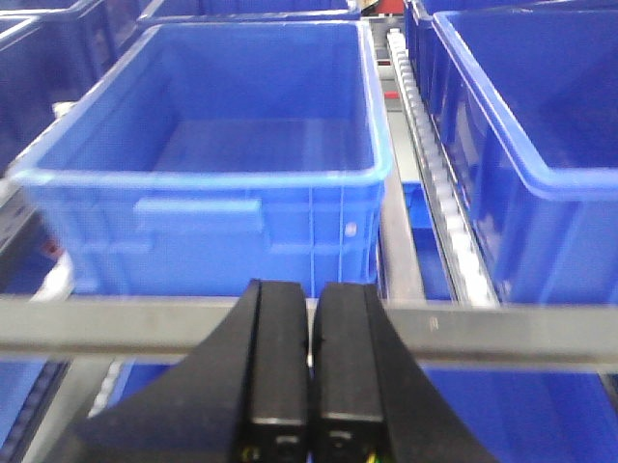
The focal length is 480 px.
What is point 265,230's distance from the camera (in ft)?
1.342

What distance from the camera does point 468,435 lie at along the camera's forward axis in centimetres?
7.1

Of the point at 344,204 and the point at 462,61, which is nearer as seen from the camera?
the point at 344,204

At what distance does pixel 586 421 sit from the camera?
2.450 ft

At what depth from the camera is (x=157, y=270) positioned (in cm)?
45.7

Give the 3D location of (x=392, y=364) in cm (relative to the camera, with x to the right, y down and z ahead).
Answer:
(1.8, 2.9, 9.0)

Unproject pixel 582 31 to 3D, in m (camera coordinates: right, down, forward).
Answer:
(0.420, -0.264, 0.708)

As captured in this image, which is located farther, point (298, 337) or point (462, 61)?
point (462, 61)

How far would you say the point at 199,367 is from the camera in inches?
3.29

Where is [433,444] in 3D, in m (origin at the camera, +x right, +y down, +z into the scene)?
(0.019, 0.033, 0.068)

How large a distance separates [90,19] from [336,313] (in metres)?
0.877

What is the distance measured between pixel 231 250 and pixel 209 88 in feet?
1.315

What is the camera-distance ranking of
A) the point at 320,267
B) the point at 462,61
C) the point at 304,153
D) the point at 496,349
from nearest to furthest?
1. the point at 320,267
2. the point at 496,349
3. the point at 462,61
4. the point at 304,153

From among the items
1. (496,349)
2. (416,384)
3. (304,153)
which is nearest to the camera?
(416,384)

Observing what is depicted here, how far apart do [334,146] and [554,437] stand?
0.607 metres

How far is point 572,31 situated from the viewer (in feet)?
2.290

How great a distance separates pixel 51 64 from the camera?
0.802m

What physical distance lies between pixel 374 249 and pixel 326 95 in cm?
37.3

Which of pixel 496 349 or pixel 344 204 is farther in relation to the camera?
pixel 496 349

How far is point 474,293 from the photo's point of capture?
50.1 cm

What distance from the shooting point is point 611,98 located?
763 millimetres

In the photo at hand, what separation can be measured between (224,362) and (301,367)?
1.5 centimetres

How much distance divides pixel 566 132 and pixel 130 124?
639 millimetres
